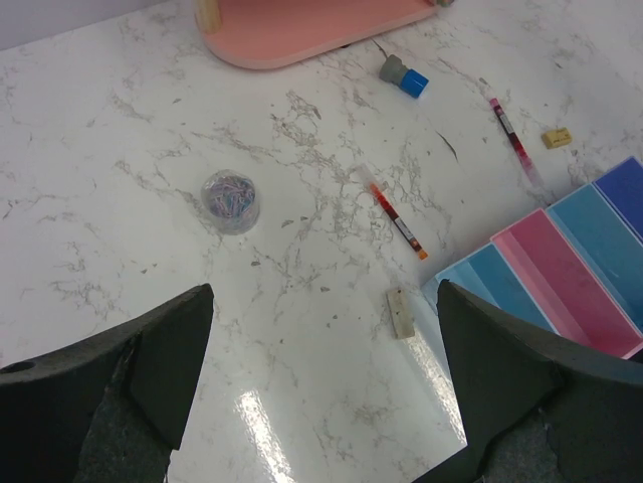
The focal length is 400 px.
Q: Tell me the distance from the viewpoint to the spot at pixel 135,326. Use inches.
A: 3.9 in
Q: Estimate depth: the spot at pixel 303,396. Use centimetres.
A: 41.5 cm
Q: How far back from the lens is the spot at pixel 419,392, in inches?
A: 16.7 in
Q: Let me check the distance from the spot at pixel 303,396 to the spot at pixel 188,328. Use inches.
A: 12.7 in
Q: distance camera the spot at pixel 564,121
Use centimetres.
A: 55.7 cm
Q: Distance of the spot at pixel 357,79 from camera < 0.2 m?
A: nope
